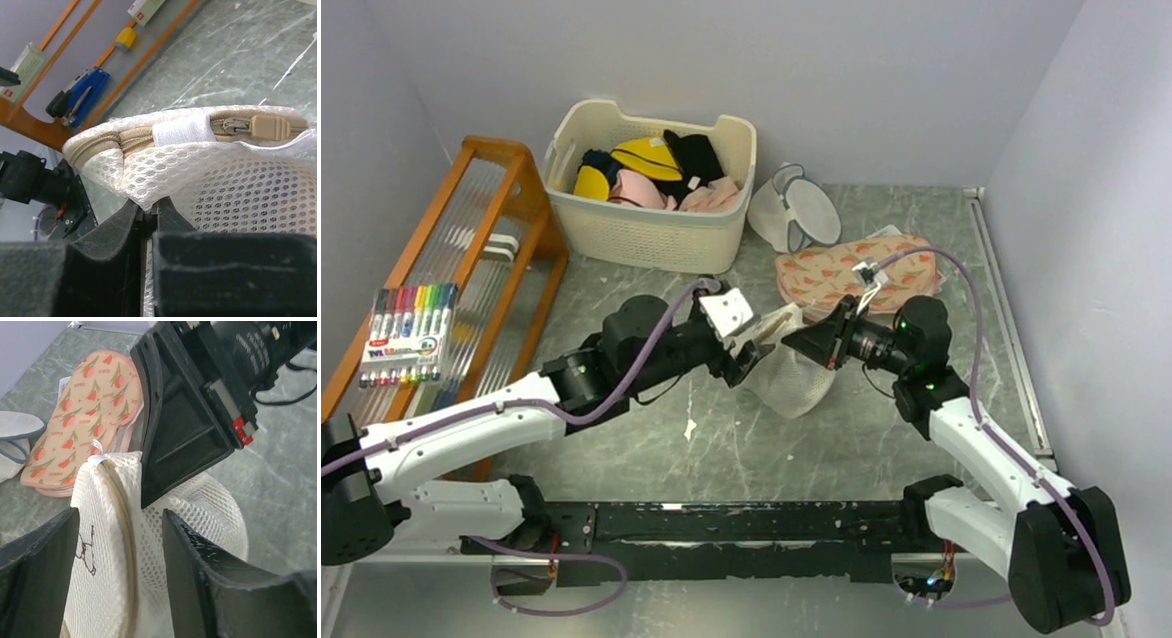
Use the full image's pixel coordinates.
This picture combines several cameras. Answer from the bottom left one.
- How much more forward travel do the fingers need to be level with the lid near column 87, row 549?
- 0.4 in
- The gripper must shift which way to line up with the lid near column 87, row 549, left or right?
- Left
